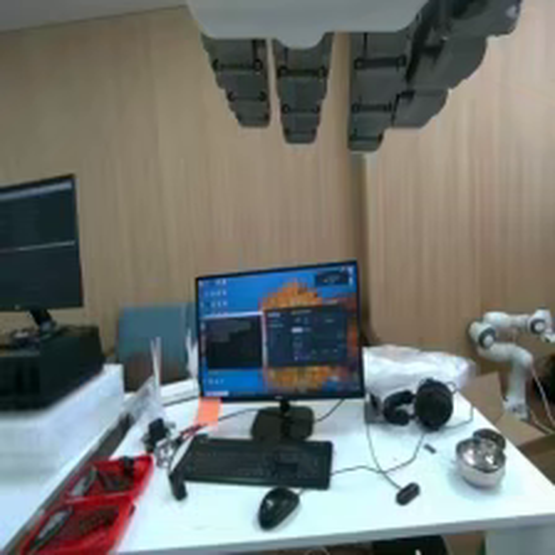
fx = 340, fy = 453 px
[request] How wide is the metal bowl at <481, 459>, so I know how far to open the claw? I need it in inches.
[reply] 3.7
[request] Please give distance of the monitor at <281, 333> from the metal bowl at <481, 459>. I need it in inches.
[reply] 23.7
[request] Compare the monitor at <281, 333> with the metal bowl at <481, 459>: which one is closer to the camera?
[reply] metal bowl
